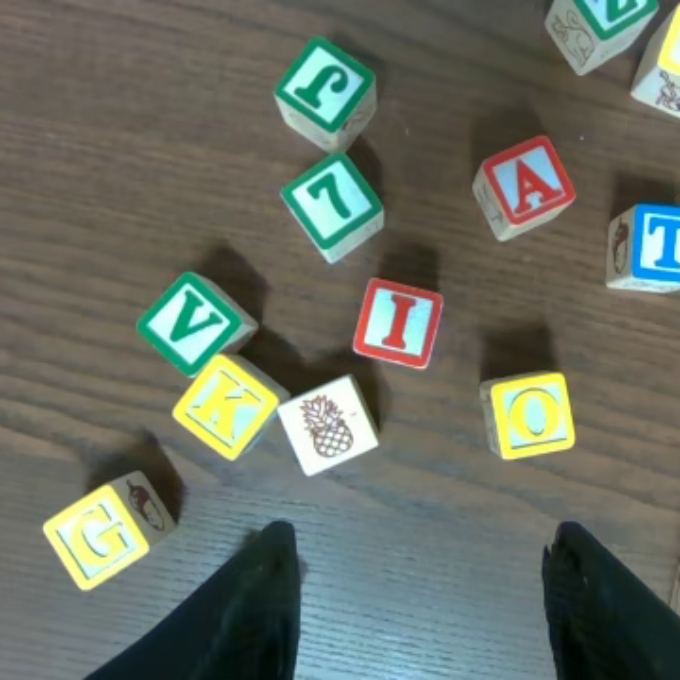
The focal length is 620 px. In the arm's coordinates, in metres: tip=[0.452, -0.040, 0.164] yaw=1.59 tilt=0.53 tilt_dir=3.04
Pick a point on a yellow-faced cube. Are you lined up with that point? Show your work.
Yellow-faced cube: pixel (524, 399)
Going straight down, the gripper lands at: (386, 446)
Error right in the image: about 0.052 m
Error up in the image: about 0.021 m
Image right, in the arm's axes = (cos(yaw), sin(yaw)) = (cos(1.59), sin(1.59)) = (-0.019, 1.000)
Image up, in the arm's axes = (-sin(yaw), cos(yaw)) = (-1.000, -0.019)
Move = error right * image right + error up * image up = 0.052 * (-0.019, 1.000) + 0.021 * (-1.000, -0.019) = (-0.022, 0.052) m
Target = tip + move = (0.452, -0.040) + (-0.022, 0.052) = (0.430, 0.012) m
Distance to move = sqrt((-0.022)^2 + 0.052^2) = 0.056 m
Lined up (within 0.02 m)? 0.056 >= 0.02, so no
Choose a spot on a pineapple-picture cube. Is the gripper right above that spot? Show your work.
Pineapple-picture cube: pixel (323, 416)
Going straight down, the gripper lands at: (386, 446)
Error right in the image: about -0.025 m
Error up in the image: about 0.014 m
Image right, in the arm's axes = (cos(yaw), sin(yaw)) = (cos(1.59), sin(1.59)) = (-0.019, 1.000)
Image up, in the arm's axes = (-sin(yaw), cos(yaw)) = (-1.000, -0.019)
Move = error right * image right + error up * image up = -0.025 * (-0.019, 1.000) + 0.014 * (-1.000, -0.019) = (-0.014, -0.025) m
Target = tip + move = (0.452, -0.040) + (-0.014, -0.025) = (0.438, -0.065) m
Distance to move = sqrt((-0.014)^2 + (-0.025)^2) = 0.029 m
Lined up (within 0.02 m)? 0.029 >= 0.02, so no
